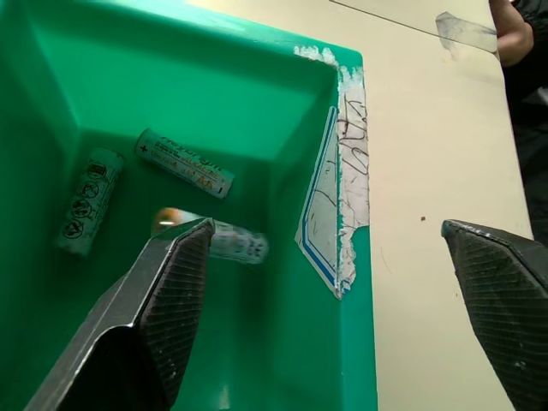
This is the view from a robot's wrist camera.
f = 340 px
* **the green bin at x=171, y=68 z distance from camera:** 13.4 cm
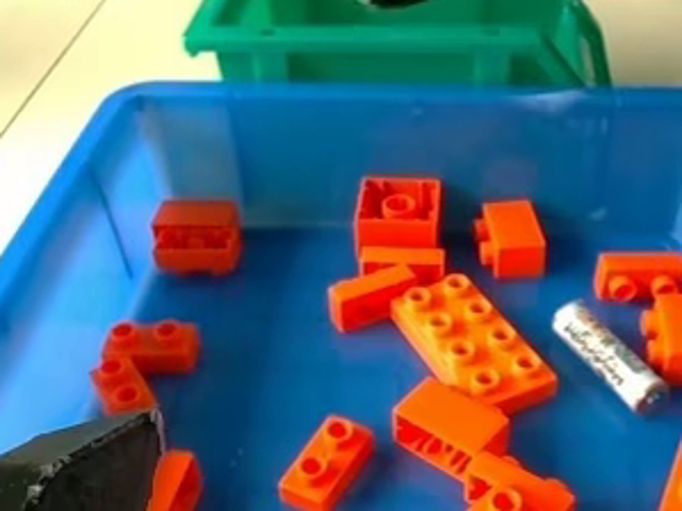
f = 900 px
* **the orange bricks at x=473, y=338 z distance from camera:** 29.0 cm
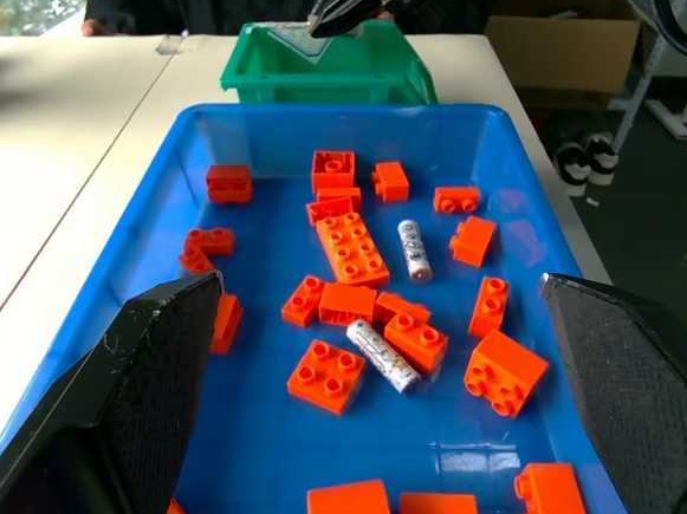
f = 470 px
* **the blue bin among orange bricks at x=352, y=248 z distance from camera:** 28.9 cm
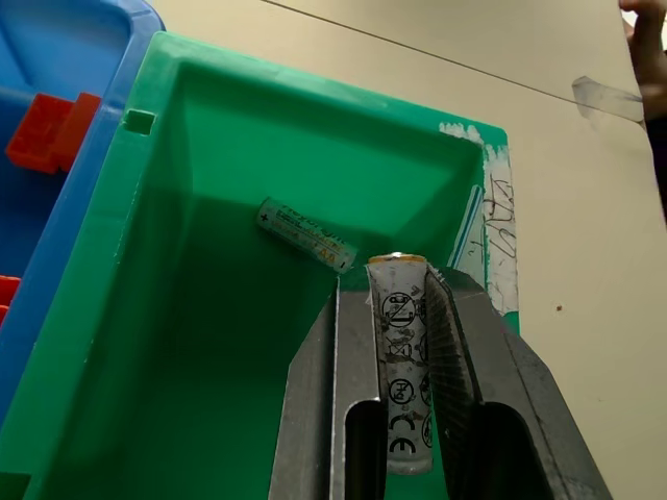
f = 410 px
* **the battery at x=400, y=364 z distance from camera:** 8.6 cm
